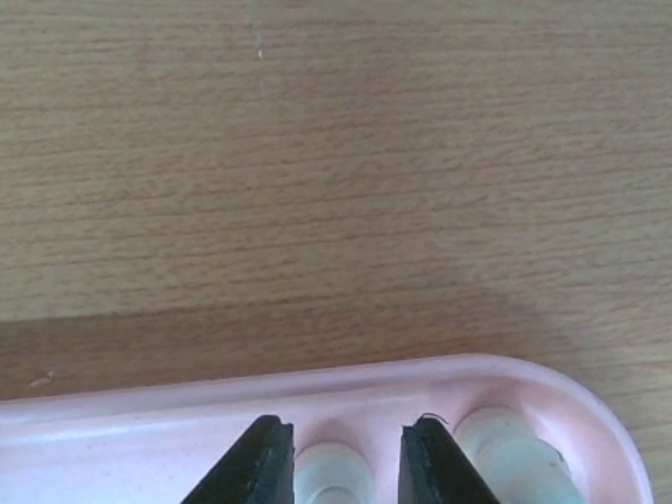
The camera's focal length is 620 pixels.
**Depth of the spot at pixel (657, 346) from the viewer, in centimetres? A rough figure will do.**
13 cm

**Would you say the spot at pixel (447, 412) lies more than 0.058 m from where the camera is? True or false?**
true

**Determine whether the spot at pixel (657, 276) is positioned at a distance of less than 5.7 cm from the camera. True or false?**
false

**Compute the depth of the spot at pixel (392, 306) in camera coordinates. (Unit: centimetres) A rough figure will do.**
12 cm

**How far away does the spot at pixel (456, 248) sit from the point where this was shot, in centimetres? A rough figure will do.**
12 cm

